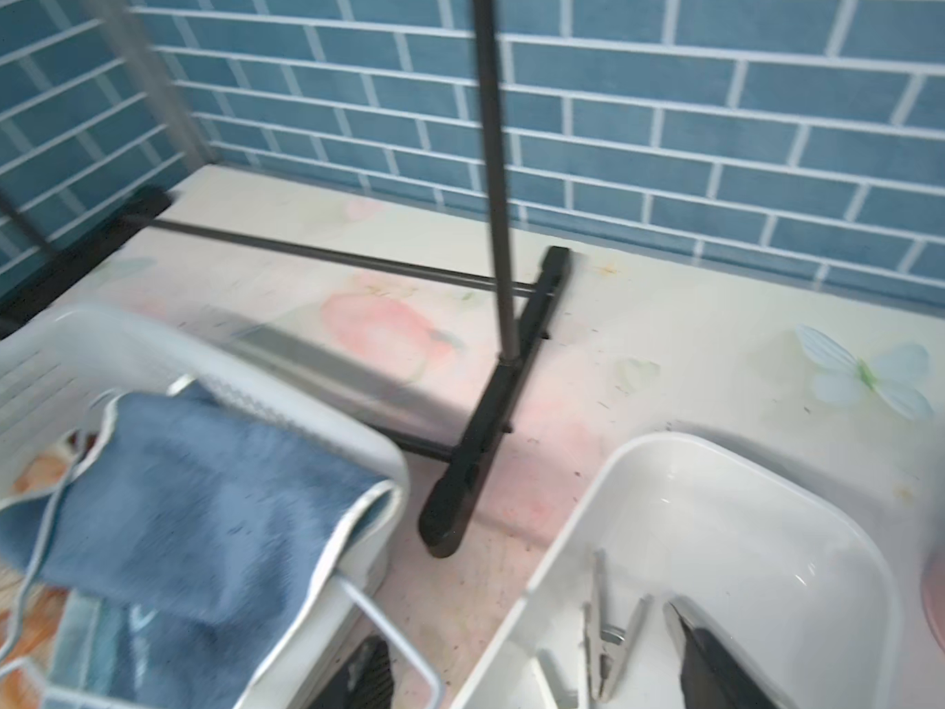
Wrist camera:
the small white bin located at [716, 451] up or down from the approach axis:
Down.
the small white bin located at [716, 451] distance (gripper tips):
0.24 meters.
